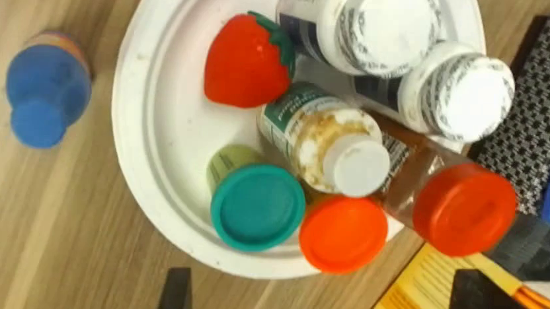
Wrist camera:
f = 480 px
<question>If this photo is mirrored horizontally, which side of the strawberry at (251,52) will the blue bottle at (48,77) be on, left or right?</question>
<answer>Right</answer>
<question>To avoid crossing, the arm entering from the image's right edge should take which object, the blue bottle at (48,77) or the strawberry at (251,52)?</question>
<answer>The strawberry</answer>
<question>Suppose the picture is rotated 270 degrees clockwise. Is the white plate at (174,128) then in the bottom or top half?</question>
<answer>Bottom</answer>
